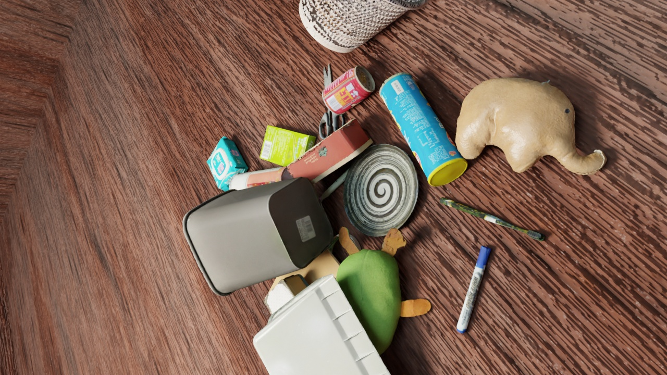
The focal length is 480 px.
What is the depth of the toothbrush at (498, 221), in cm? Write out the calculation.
Edges: (439, 199), (544, 238)
Physical span parallel to the image plane ≈ 17.9 cm
Apparent span = √((544 − 439)² + (238 − 199)²) = 112 px
Depth = focal length × physical span / apparent span = 480 × 17.9 / 112 = 76.7 cm
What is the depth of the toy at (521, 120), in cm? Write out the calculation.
Edges: (457, 149), (604, 154)
Physical span parallel to the image plane ≈ 22.0 cm
Apparent span = √((604 − 457)² + (154 − 149)²) = 147 px
Depth = focal length × physical span / apparent span = 480 × 22.0 / 147 = 71.8 cm
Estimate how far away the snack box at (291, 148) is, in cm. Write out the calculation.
Edges: (265, 131), (315, 143)
Physical span parallel to the image plane ≈ 12.1 cm
Apparent span = √((315 − 265)² + (143 − 131)²) = 51 px
Depth = focal length × physical span / apparent span = 480 × 12.1 / 51 = 113.9 cm
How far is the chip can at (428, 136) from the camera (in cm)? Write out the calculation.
Edges: (393, 75), (452, 181)
Physical span parallel to the image plane ≈ 21.5 cm
Apparent span = √((452 − 393)² + (181 − 75)²) = 121 px
Depth = focal length × physical span / apparent span = 480 × 21.5 / 121 = 85.3 cm
